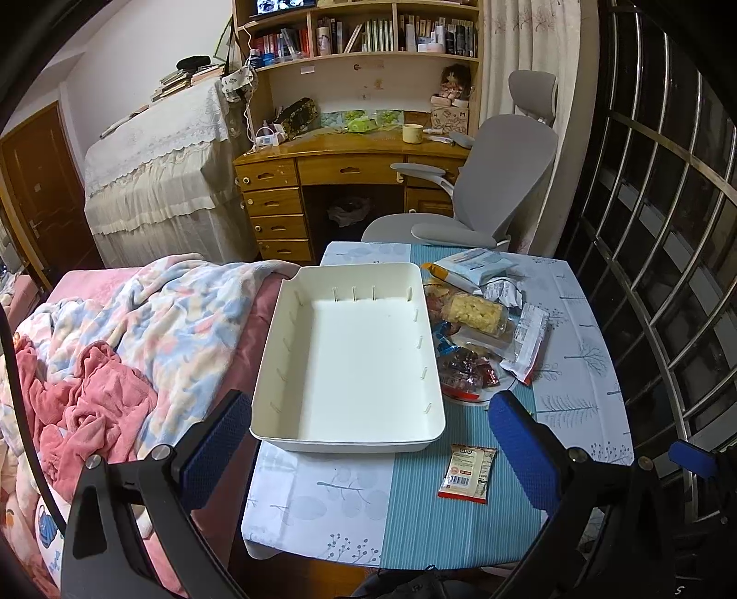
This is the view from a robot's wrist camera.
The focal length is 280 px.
Tell me the distance from the camera to the wooden desk at pixel 332,171. No need to be exact.
118 cm
Is the empty white bin at pixel 355,360 farther from the camera than the grey chair at pixel 484,184, or is it the other way around?
the grey chair
Estimate, in the real 3D scene, the distance from the wooden desk at pixel 332,171 to the empty white bin at pixel 355,360. No need to be exact.
102 cm
Measure how far the grey chair at pixel 484,184 and pixel 559,120 are from each other. No need to be exact.
38 cm
depth of pixel 559,120
No need to be exact.
49 cm
Which of the two, pixel 271,542 or pixel 470,138, is further from the camera?
pixel 470,138
